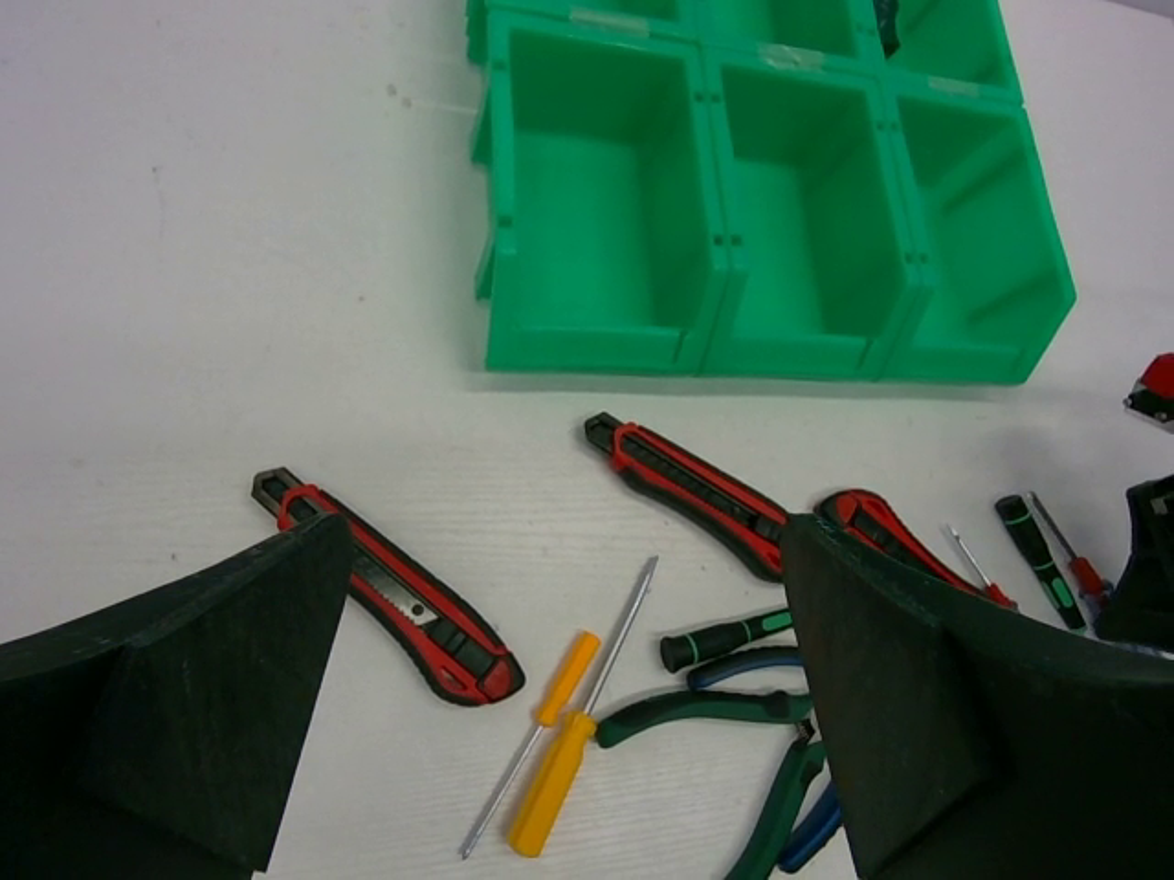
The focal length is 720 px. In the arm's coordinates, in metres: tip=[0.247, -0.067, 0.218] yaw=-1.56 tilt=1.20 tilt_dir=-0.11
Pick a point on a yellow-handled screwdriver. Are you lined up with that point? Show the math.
Yellow-handled screwdriver: at (553, 783)
Going straight down, the gripper lands at: (452, 608)
Error right in the picture ≈ 0.052 m
Error up in the picture ≈ -0.080 m
Picture right, in the arm's axes = (cos(yaw), sin(yaw)) = (cos(-1.56), sin(-1.56)) = (0.011, -1.000)
Picture up, in the arm's axes = (-sin(yaw), cos(yaw)) = (1.000, 0.011)
Move = error right · picture right + error up · picture up = 0.052 · (0.011, -1.000) + (-0.080) · (1.000, 0.011) = (-0.079, -0.053) m
Target = tip + move = (0.247, -0.067) + (-0.079, -0.053) = (0.168, -0.120) m
Distance to move = √((-0.079)² + (-0.053)²) = 0.095 m
Lined up (within 0.02 m)? 0.095 ≥ 0.02, so no
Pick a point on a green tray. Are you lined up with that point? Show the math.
Green tray: at (606, 264)
Going straight down, the gripper lands at: (452, 608)
Error right in the picture ≈ 0.081 m
Error up in the picture ≈ 0.203 m
Picture right, in the arm's axes = (cos(yaw), sin(yaw)) = (cos(-1.56), sin(-1.56)) = (0.011, -1.000)
Picture up, in the arm's axes = (-sin(yaw), cos(yaw)) = (1.000, 0.011)
Move = error right · picture right + error up · picture up = 0.081 · (0.011, -1.000) + 0.203 · (1.000, 0.011) = (0.204, -0.079) m
Target = tip + move = (0.247, -0.067) + (0.204, -0.079) = (0.451, -0.146) m
Distance to move = √(0.204² + (-0.079)²) = 0.219 m
Lined up (within 0.02 m)? 0.219 ≥ 0.02, so no
